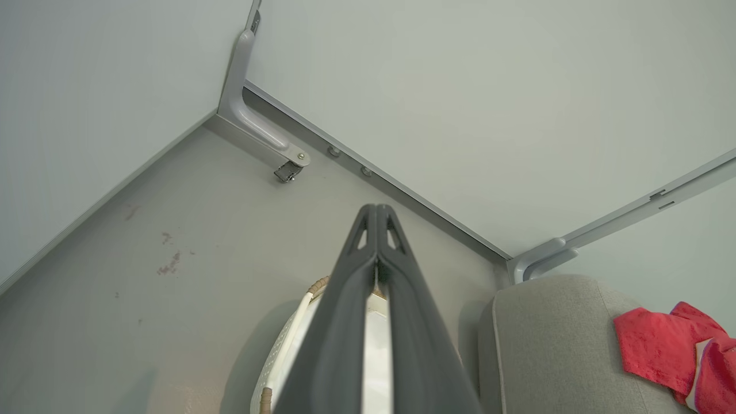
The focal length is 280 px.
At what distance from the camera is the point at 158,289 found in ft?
1.35

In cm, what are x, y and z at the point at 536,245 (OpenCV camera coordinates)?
(50.9, 14.6, 84.3)

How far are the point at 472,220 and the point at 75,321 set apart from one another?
2.777 ft

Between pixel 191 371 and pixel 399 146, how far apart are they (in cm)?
58.9

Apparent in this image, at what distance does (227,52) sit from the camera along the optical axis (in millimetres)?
450

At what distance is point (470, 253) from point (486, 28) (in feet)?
2.15

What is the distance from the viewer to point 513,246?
2.850 feet

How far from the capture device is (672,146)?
572 mm

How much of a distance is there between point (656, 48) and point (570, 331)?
0.52m

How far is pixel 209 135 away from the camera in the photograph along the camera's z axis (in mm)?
608

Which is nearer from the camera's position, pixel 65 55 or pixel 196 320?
pixel 65 55

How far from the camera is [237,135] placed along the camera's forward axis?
648 mm

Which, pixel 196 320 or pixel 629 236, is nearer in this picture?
pixel 196 320

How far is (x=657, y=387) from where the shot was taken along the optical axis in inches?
15.21

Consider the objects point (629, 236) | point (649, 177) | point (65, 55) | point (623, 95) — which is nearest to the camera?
point (65, 55)

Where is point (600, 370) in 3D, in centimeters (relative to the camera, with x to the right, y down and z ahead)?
(36.5, 27.5, 41.9)

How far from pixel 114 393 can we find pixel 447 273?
721 mm

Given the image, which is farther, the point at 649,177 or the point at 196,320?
the point at 649,177

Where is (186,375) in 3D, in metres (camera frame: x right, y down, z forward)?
(-0.256, 0.250, 0.375)

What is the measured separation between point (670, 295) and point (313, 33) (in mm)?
1350

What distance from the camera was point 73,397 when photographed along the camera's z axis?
301 mm

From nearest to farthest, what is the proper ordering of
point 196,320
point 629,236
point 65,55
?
point 65,55
point 196,320
point 629,236

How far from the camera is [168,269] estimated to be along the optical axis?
1.421ft
